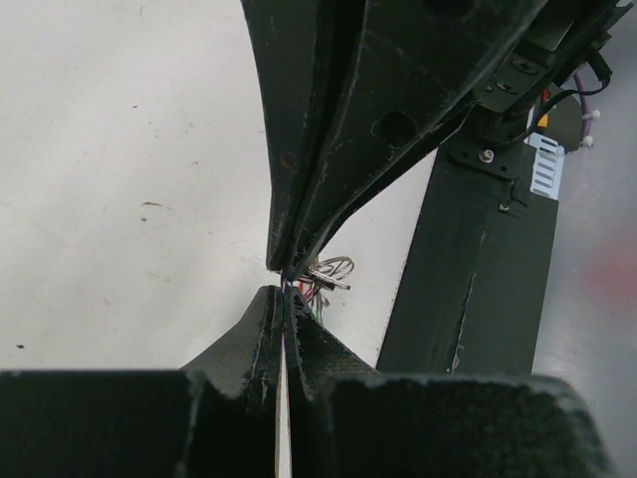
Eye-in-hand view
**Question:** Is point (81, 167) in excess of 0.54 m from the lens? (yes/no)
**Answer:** No.

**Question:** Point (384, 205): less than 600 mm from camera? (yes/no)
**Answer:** Yes.

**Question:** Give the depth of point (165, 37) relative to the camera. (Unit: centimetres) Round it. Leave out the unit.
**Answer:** 45

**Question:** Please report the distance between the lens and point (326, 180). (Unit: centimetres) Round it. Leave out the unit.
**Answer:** 11

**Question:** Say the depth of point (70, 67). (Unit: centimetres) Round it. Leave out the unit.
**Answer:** 42

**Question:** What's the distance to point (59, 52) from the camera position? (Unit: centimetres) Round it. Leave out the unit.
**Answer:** 43

